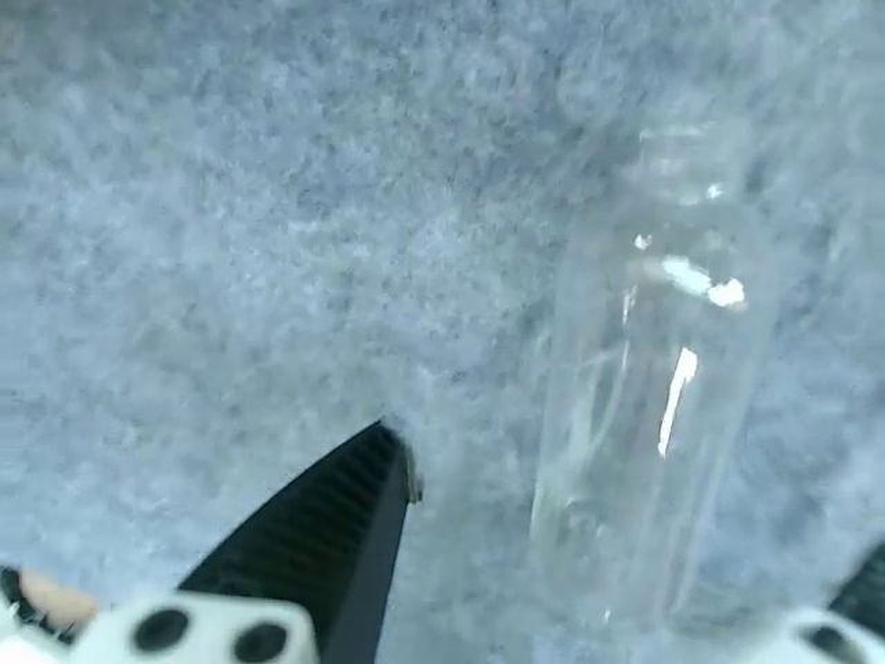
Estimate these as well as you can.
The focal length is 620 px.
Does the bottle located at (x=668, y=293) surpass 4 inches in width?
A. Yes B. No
B
